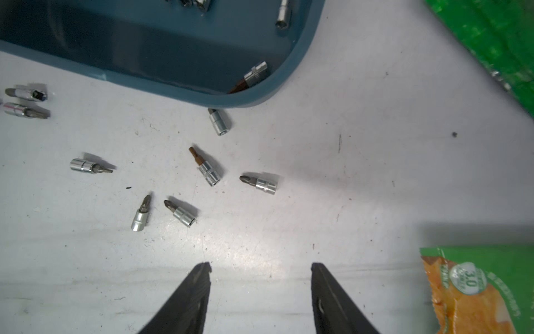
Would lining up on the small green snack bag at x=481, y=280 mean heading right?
yes

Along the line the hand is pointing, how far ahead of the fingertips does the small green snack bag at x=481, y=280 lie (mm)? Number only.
21

